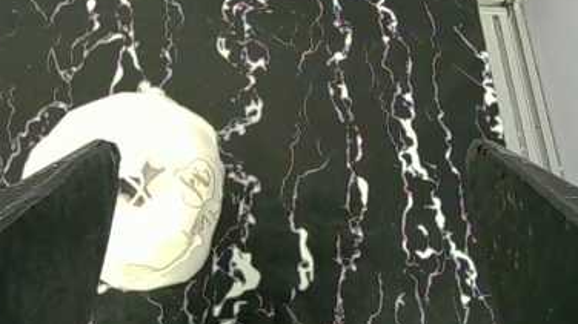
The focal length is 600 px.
- Along the gripper's pointing direction, how far is the fingertip plane from the bag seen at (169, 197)?
- 13.4 cm
- Tell me which way, left or right, the TCP should go for the bag.
- left
